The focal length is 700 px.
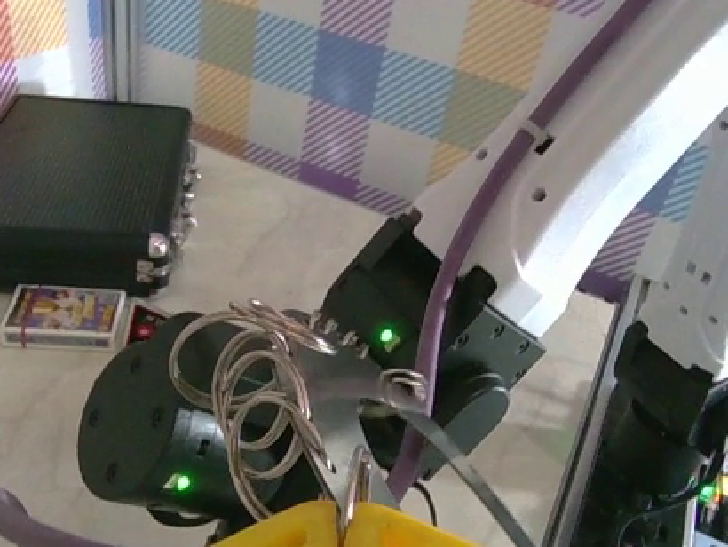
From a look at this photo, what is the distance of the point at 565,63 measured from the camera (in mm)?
267

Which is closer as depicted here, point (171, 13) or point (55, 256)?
point (55, 256)

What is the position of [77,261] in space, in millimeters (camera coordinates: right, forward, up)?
(-240, 572, 10)

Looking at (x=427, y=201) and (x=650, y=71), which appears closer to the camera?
(x=650, y=71)

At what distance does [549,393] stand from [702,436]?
155 mm

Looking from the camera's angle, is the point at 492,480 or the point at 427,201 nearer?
the point at 427,201

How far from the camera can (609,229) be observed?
0.884 ft

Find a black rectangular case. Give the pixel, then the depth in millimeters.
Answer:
(63, 190), 616 millimeters

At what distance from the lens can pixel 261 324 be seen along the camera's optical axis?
0.781 ft

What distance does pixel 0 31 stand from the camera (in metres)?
0.793

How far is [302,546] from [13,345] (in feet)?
1.764

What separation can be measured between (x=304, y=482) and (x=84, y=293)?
1.302ft

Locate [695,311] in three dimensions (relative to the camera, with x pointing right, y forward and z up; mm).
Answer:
(199, 426, -23)

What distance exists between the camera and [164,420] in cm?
23.3

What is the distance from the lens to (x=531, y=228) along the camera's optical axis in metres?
0.257

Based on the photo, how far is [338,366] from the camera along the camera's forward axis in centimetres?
26.8

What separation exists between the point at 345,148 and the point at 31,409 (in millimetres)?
532

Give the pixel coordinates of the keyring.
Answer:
(240,382)

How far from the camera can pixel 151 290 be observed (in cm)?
60.2
